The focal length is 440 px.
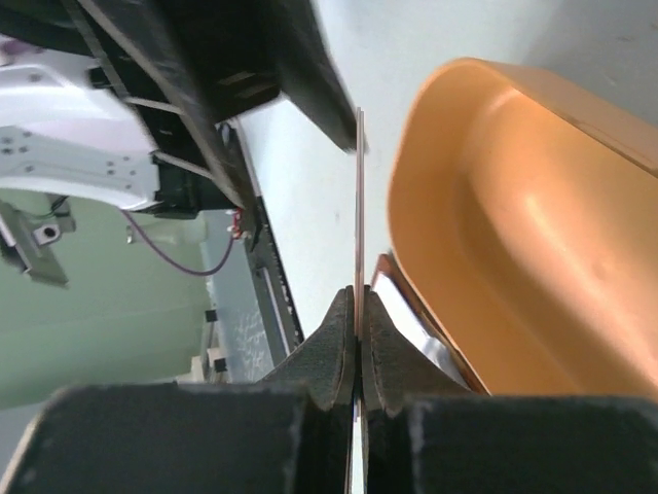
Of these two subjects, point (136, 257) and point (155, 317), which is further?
point (155, 317)

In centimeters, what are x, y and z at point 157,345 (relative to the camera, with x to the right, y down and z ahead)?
(-74.6, 43.1, 200.1)

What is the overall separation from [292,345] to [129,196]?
0.265 metres

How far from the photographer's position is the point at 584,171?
16.4 centimetres

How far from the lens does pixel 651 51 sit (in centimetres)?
13.8

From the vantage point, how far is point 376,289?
0.315m

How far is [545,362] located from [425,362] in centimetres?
12.5

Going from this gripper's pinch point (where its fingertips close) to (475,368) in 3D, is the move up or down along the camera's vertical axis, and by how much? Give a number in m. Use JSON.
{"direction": "down", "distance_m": 0.032}

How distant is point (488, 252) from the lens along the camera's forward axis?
21.4 cm

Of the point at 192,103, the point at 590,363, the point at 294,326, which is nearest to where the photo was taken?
the point at 192,103

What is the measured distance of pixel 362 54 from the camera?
0.317m

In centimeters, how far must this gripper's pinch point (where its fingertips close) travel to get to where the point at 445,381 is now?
7.6

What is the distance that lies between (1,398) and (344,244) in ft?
6.952

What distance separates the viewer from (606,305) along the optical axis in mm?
161

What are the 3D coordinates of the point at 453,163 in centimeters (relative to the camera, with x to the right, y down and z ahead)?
(6.3, -4.2, 21.9)

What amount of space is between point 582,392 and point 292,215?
1.193 ft

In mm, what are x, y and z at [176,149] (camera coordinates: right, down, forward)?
(-59, -38, 178)

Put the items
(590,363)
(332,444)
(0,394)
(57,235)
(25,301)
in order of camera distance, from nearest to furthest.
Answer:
1. (332,444)
2. (590,363)
3. (57,235)
4. (25,301)
5. (0,394)

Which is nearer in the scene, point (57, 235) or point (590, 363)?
point (590, 363)

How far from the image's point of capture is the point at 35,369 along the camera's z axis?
1.868 meters

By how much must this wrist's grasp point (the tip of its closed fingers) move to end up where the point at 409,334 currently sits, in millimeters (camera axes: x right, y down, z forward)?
(42, 39, 132)

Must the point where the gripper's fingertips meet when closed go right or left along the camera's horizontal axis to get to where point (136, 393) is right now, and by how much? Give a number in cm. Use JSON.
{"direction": "left", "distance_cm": 2.5}

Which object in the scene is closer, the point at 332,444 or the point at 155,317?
the point at 332,444

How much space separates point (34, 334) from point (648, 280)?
2.066 metres

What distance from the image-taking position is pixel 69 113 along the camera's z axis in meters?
0.326

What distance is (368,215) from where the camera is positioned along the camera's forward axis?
0.329 m

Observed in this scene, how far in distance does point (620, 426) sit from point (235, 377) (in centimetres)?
91.7
